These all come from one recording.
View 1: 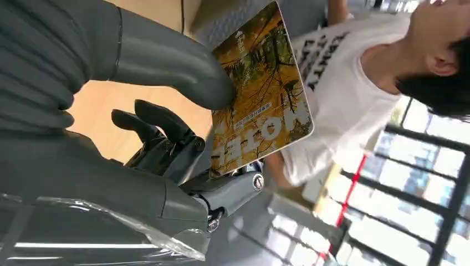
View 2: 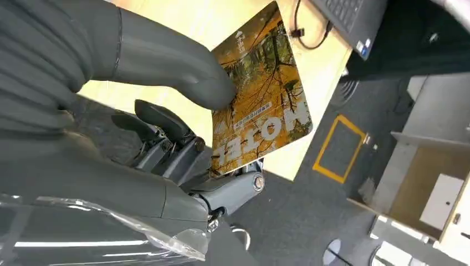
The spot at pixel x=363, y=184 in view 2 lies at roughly 8.4 feet from the camera.
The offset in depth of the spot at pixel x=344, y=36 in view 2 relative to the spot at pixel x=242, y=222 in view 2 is -3.5 feet.
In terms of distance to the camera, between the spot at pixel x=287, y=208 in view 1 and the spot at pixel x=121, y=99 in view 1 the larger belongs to the spot at pixel x=287, y=208 in view 1.
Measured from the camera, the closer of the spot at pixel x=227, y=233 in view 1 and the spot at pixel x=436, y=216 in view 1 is the spot at pixel x=227, y=233 in view 1.
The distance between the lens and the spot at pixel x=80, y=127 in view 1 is 1.2 feet.
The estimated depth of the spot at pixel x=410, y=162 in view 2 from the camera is 8.4 feet.
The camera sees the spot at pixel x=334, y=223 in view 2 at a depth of 7.8 feet.
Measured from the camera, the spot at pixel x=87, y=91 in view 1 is 1.2 feet away.
